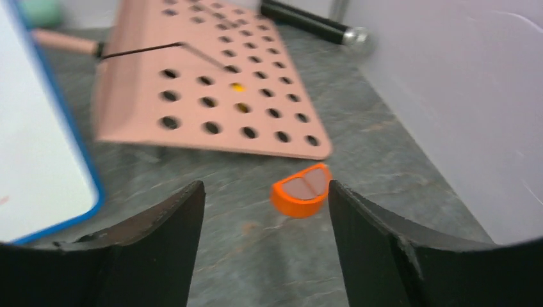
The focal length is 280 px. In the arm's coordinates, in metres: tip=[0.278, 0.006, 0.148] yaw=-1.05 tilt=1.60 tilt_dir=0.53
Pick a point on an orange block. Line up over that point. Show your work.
Orange block: pixel (298, 195)
Going straight down, the gripper lands at: (253, 271)
Offset right in the picture ≈ 0.041 m
Offset up in the picture ≈ 0.065 m
Picture right, in the arm's axes = (cos(yaw), sin(yaw)) = (cos(-1.05), sin(-1.05)) = (0.498, -0.867)
Picture up, in the arm's axes = (-sin(yaw), cos(yaw)) = (0.867, 0.498)
Move = offset right × picture right + offset up × picture up = 0.041 × (0.498, -0.867) + 0.065 × (0.867, 0.498) = (0.077, -0.003) m
New position = tip + move = (0.278, 0.006) + (0.077, -0.003) = (0.355, 0.003) m
Distance to move = √(0.077² + (-0.003)²) = 0.077 m
Lined up before the move (within 0.02 m)? 0.077 ≥ 0.02, so no
